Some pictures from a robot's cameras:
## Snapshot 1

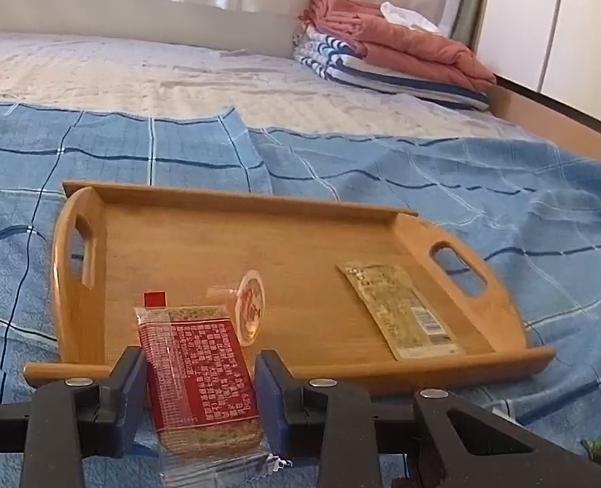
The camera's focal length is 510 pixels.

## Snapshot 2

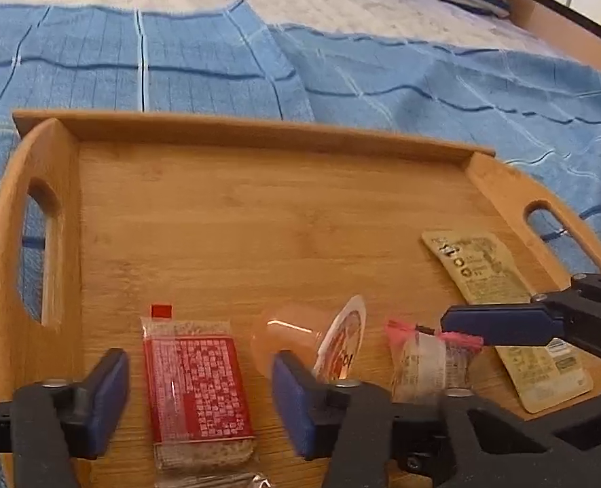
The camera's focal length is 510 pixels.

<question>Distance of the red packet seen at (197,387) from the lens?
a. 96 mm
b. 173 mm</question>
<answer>b</answer>
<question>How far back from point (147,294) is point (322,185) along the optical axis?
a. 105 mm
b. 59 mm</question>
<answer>a</answer>
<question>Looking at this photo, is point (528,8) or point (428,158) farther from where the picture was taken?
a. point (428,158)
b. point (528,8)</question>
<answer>b</answer>
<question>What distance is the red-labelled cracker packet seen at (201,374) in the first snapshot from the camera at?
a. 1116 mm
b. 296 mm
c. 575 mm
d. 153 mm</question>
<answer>d</answer>
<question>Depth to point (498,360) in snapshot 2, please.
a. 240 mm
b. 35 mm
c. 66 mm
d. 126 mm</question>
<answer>a</answer>
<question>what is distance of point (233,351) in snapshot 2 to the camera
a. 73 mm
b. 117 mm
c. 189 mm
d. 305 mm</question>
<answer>c</answer>
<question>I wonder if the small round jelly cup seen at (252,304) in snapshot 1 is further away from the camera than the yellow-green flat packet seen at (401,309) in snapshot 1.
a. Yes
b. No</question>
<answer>b</answer>
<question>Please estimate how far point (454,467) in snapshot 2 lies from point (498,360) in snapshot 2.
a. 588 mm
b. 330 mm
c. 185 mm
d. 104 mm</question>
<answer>c</answer>
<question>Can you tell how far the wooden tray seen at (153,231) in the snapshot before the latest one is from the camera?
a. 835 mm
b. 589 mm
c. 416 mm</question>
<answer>c</answer>
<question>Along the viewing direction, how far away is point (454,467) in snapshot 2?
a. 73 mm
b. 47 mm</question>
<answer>a</answer>
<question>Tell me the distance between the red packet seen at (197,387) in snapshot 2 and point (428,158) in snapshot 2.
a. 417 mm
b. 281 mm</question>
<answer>b</answer>
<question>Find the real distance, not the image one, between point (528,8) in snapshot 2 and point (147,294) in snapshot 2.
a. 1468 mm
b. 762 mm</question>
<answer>a</answer>
